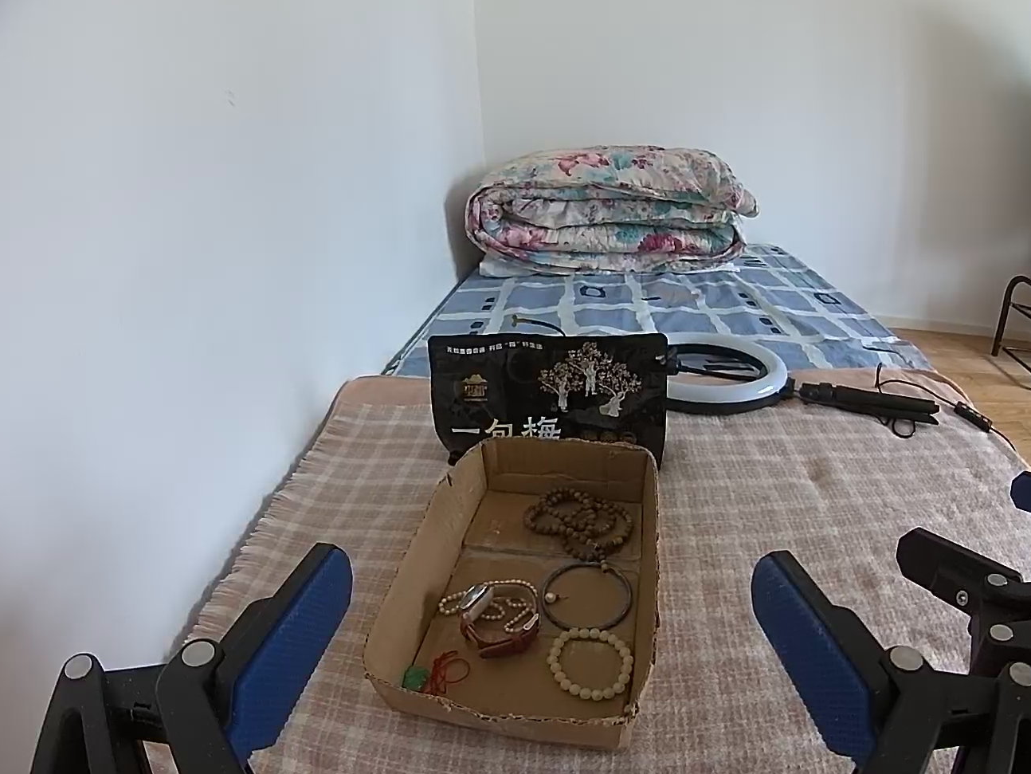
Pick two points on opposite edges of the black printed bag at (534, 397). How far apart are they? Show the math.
Actual size ≈ 23.3 cm
Opposite edges: (430, 397), (665, 397)
Size in pixels = 665 - 430 = 235 px
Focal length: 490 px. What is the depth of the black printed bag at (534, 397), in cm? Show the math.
Depth = focal length * actual size / size in pixels = 490 * 23.3 / 235 = 48.6 cm
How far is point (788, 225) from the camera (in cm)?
155.0
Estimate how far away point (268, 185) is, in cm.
45.5
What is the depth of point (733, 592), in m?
0.35
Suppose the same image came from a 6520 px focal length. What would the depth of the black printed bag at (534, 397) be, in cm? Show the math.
Depth = focal length * actual size / size in pixels = 6520 * 23.3 / 235 = 646.5 cm
